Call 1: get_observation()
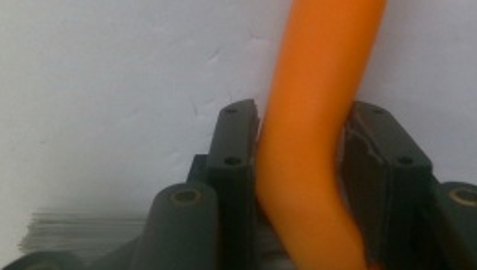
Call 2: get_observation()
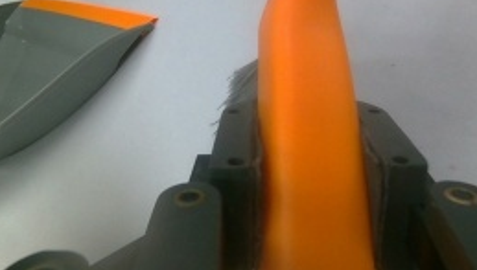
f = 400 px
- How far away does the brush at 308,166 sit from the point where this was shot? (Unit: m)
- about 0.079 metres
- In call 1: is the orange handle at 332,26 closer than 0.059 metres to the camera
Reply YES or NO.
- NO
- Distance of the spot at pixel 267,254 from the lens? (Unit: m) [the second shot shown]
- about 0.076 metres
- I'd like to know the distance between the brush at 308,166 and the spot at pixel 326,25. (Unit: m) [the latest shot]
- about 0.031 metres
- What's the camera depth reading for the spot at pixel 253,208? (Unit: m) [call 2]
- about 0.077 metres
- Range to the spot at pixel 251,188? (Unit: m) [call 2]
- about 0.075 metres
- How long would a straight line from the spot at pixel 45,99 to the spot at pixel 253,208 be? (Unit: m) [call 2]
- about 0.174 metres
